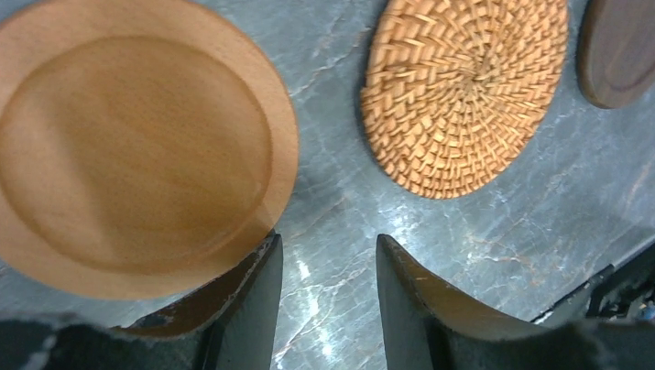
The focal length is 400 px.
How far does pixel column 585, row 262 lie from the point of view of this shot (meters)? Around 0.298 meters.
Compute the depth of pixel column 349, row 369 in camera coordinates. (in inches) Around 8.1 inches.
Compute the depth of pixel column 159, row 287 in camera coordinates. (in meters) Around 0.128 meters.
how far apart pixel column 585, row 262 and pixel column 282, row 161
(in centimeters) Around 27.8 centimeters.
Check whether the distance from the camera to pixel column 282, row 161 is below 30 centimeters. Yes.
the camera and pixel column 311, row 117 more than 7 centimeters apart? Yes.
